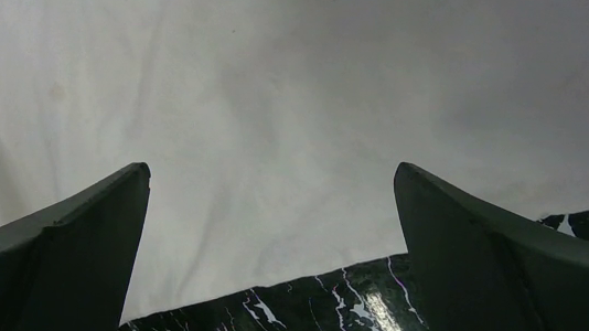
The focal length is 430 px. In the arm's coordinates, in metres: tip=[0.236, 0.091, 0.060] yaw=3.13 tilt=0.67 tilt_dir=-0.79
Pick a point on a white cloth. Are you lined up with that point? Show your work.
White cloth: at (269, 25)
Spot straight below the gripper: (327, 121)
Gap right in the picture ≈ -0.025 m
Gap up in the picture ≈ 0.040 m
Picture right, in the arm's axes = (cos(yaw), sin(yaw)) = (cos(3.13), sin(3.13)) = (-1.000, 0.012)
Picture up, in the arm's axes = (-sin(yaw), cos(yaw)) = (-0.012, -1.000)
Move = gap right · picture right + gap up · picture up = -0.025 · (-1.000, 0.012) + 0.040 · (-0.012, -1.000) = (0.025, -0.040) m
New position = tip + move = (0.236, 0.091) + (0.025, -0.040) = (0.261, 0.051) m
Length of the move = √(0.025² + (-0.040)²) = 0.047 m
Lined up (within 0.02 m)? 0.047 ≥ 0.02, so no
